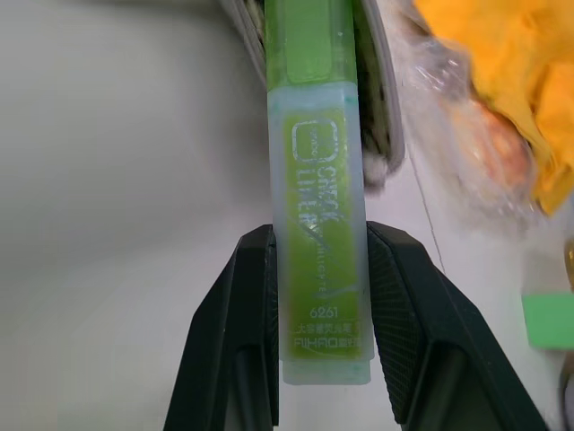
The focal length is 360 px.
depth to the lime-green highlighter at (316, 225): 8.7 cm
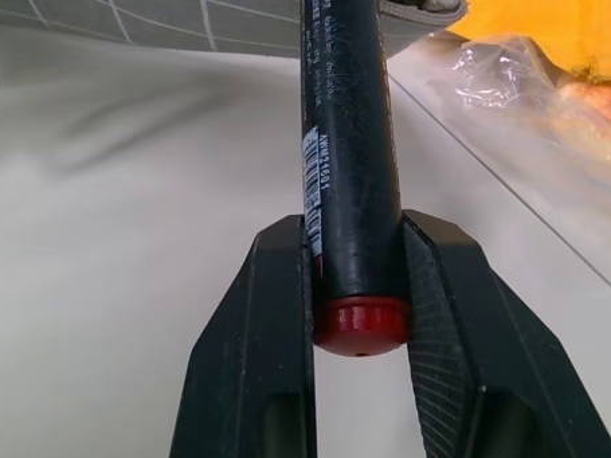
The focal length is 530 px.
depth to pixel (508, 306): 6.8 cm
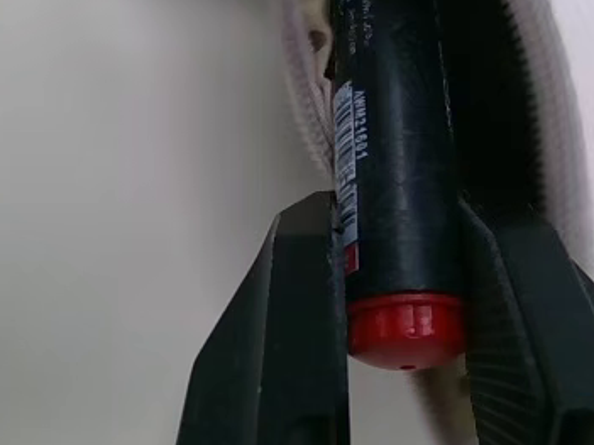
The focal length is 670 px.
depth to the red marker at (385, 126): 9.3 cm
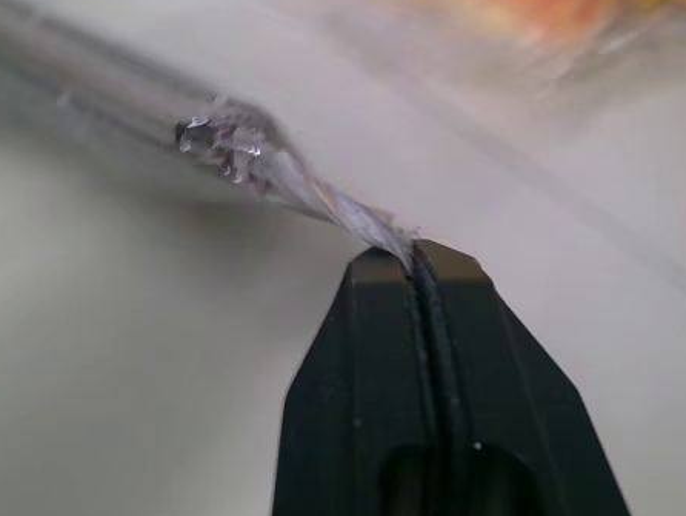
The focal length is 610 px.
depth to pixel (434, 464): 6.2 cm
